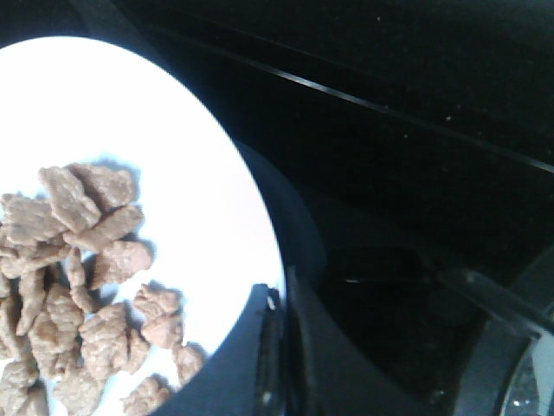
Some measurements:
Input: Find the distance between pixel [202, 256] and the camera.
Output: 13.7 centimetres
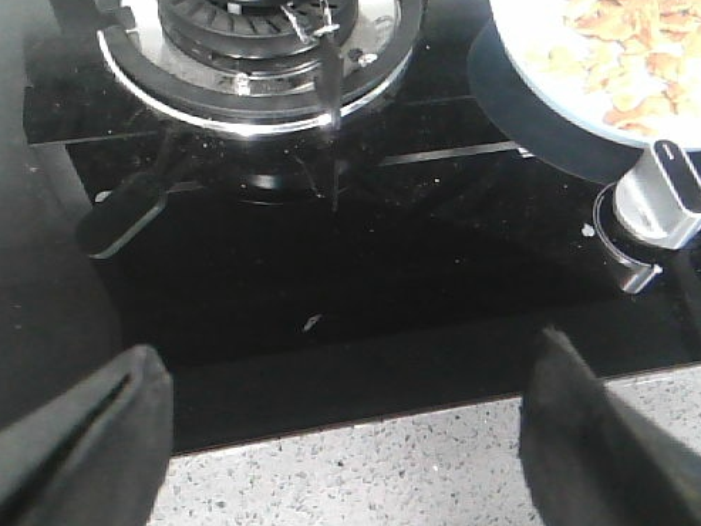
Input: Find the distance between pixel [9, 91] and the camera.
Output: 36.3 centimetres
